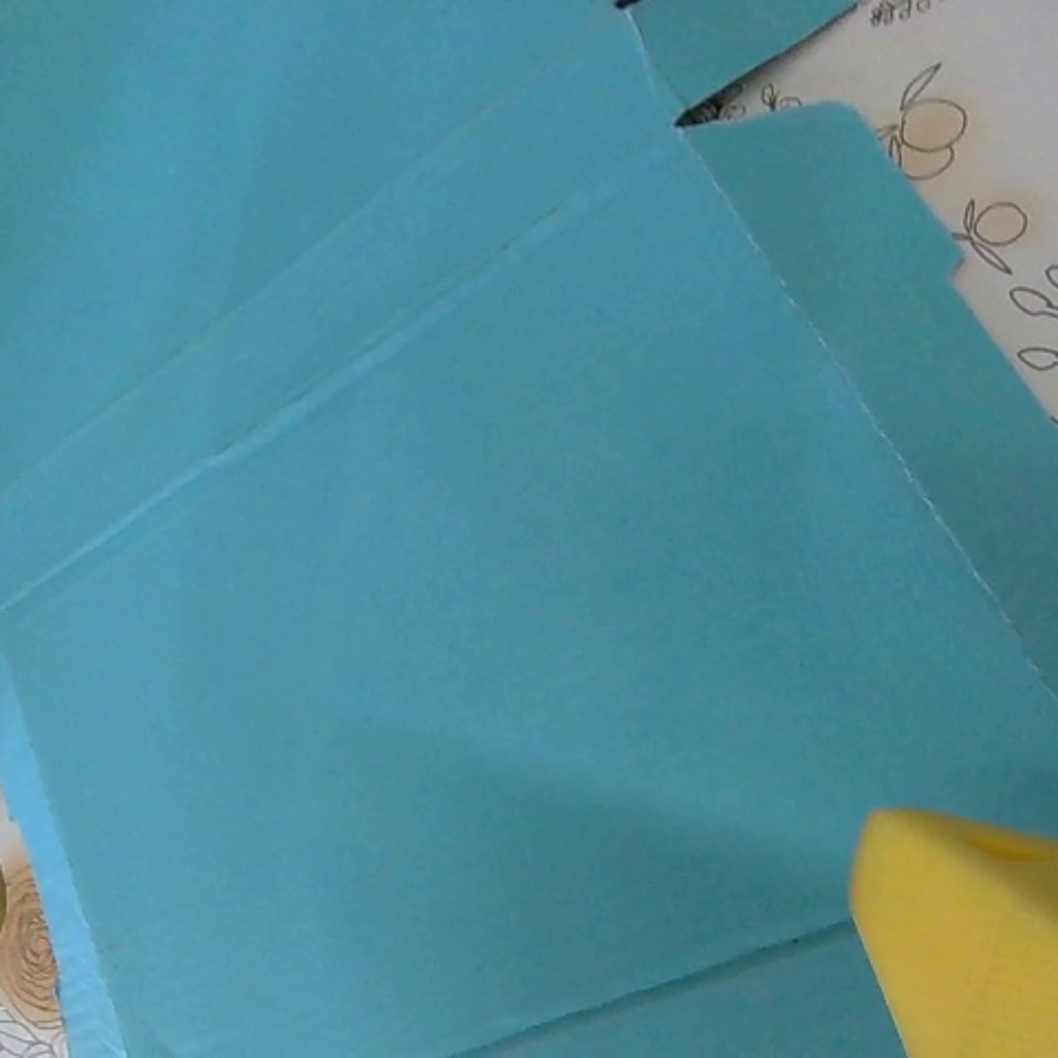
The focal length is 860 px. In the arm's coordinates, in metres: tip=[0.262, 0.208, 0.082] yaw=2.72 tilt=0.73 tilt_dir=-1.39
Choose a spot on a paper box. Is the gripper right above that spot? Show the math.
Paper box: at (501, 494)
Where the gripper would land: (597, 774)
Error right in the picture ≈ -0.016 m
Error up in the picture ≈ 0.052 m
Picture right, in the arm's axes = (cos(yaw), sin(yaw)) = (cos(2.72), sin(2.72)) = (-0.912, 0.409)
Picture up, in the arm's axes = (-sin(yaw), cos(yaw)) = (-0.409, -0.912)
Move = error right × picture right + error up × picture up = -0.016 × (-0.912, 0.409) + 0.052 × (-0.409, -0.912) = (-0.007, -0.054) m
New position = tip + move = (0.262, 0.208) + (-0.007, -0.054) = (0.255, 0.154) m
Distance to move = √((-0.007)² + (-0.054)²) = 0.054 m
Lined up (within 0.02 m)? 0.054 ≥ 0.02, so no
